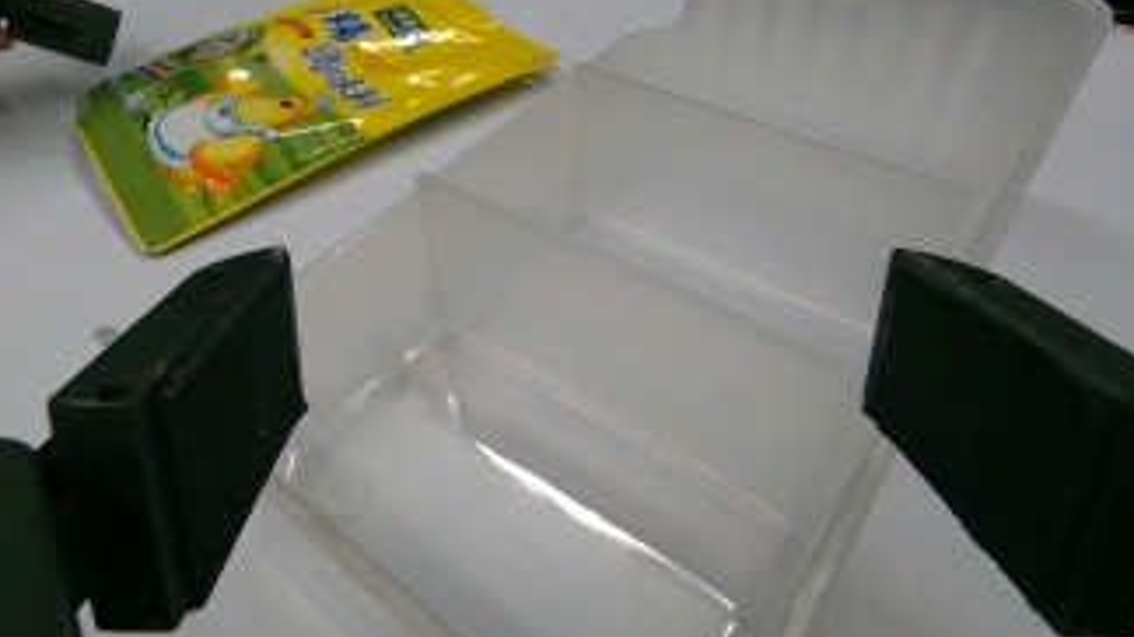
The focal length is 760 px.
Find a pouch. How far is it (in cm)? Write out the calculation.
Pixel: (302, 68)
Opposite edges: (101, 182), (474, 4)
Size in the image = √((474 - 101)² + (182 - 4)²) = 413 px
Real size ≈ 19.8 cm
Distance = focal length · real size / size in the image = 760 · 19.8 / 413 = 36.4 cm
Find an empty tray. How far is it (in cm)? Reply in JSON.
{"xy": [897, 36], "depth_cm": 24.2}
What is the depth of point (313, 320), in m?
0.204
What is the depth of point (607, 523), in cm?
19.9
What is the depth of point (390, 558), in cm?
19.6
